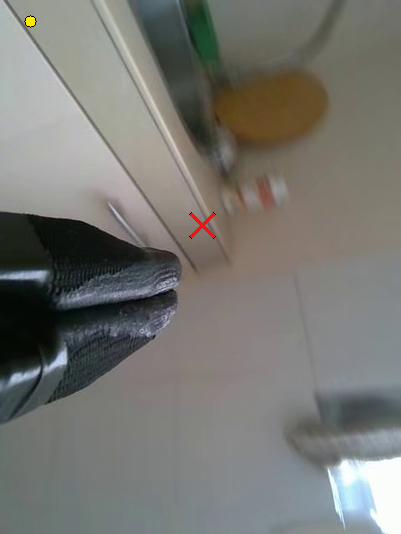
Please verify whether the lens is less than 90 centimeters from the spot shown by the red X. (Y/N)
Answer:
Y.
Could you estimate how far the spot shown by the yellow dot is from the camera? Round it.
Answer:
The camera is 33 centimeters from the spot shown by the yellow dot.
